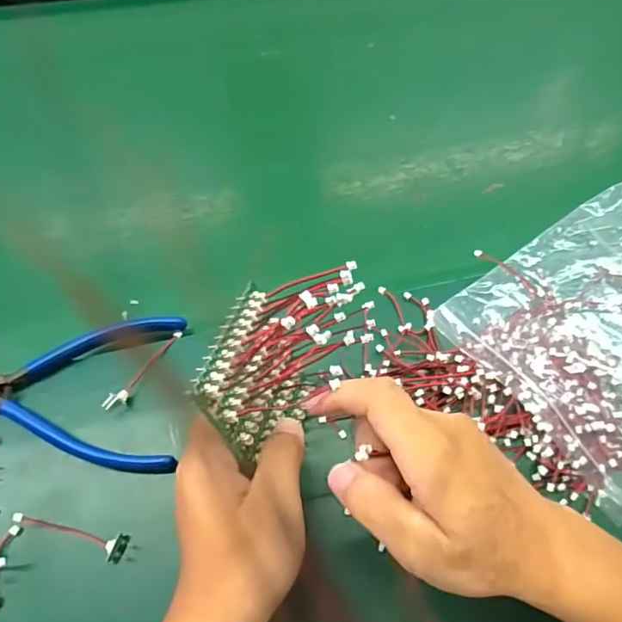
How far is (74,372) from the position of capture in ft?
1.166

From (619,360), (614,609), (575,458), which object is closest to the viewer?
(614,609)

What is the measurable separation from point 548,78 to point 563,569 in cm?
55.2

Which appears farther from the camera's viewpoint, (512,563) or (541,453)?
(541,453)

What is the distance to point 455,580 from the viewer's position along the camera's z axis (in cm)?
20.9

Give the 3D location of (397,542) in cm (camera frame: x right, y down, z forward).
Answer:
(3.7, 10.1, 21.4)

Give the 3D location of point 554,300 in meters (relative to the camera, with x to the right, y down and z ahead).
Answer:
(0.172, -0.006, 0.357)

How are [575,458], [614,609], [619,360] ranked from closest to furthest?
[614,609] < [575,458] < [619,360]

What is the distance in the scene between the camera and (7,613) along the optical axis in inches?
11.28

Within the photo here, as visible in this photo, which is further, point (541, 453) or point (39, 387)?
point (39, 387)

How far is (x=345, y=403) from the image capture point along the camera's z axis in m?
0.235

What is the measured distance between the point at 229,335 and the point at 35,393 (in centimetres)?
15.8

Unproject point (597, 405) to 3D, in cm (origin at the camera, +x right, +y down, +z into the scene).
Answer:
(18.0, 6.0, 30.7)

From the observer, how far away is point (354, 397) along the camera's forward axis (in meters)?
0.233

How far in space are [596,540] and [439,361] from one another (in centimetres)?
13.9

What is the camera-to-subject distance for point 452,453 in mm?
214

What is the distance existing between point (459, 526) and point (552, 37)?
0.578 meters

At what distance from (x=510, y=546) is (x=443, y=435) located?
5.8cm

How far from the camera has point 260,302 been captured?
28.7 cm

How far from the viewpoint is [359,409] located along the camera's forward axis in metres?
0.232

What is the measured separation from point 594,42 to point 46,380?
24.67 inches

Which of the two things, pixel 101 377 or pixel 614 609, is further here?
pixel 101 377

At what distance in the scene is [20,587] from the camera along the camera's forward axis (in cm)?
29.6
